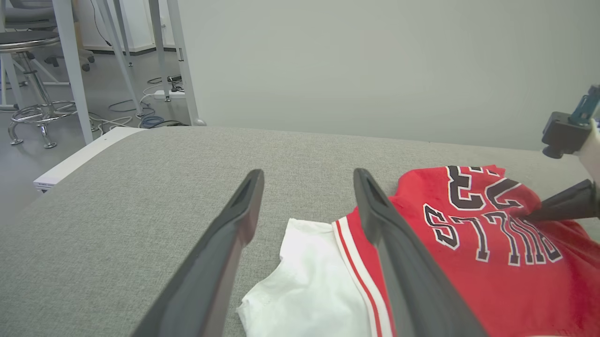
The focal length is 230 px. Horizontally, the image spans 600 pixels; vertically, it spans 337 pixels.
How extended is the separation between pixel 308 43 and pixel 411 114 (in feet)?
1.166

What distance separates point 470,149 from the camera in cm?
45.1

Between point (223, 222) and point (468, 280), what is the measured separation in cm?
23.8

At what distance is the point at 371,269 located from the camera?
20.8 cm

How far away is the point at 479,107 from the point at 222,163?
698 millimetres

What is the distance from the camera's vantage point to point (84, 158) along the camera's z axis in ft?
2.147

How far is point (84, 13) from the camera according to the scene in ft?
7.259

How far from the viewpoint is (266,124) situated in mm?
725

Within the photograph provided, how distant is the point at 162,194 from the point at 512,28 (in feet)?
2.612

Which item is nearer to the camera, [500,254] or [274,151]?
[500,254]

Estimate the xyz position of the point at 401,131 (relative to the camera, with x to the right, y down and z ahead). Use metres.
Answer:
(0.313, -0.090, 0.691)

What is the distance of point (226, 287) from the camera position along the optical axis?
66 mm

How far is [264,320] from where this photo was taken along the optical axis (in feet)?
0.586

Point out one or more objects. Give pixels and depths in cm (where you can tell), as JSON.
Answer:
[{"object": "stool", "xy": [28, 47]}, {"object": "pale wall", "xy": [375, 60], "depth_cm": 58.8}]

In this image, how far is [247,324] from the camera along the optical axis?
0.576ft

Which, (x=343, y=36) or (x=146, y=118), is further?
(x=146, y=118)

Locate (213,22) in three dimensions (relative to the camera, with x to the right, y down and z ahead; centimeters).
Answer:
(-21.7, -35.2, 57.4)

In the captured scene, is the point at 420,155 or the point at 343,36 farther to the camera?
the point at 343,36
